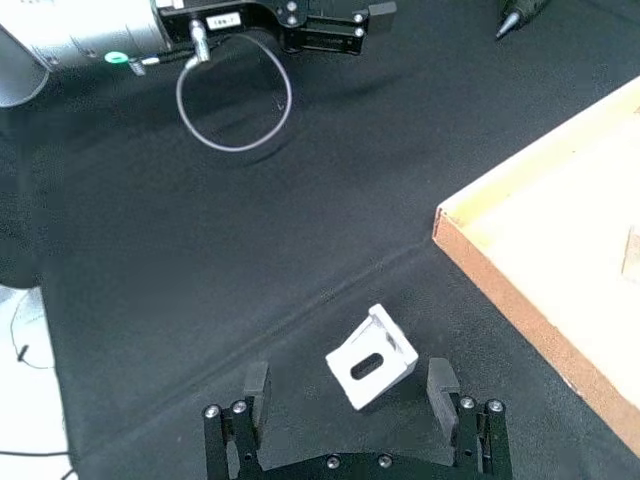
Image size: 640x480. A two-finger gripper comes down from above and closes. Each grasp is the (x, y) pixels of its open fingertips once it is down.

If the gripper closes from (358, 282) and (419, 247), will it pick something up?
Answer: No

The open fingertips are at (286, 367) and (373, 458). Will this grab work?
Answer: No

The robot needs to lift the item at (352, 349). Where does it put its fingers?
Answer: [[338, 313], [426, 400]]

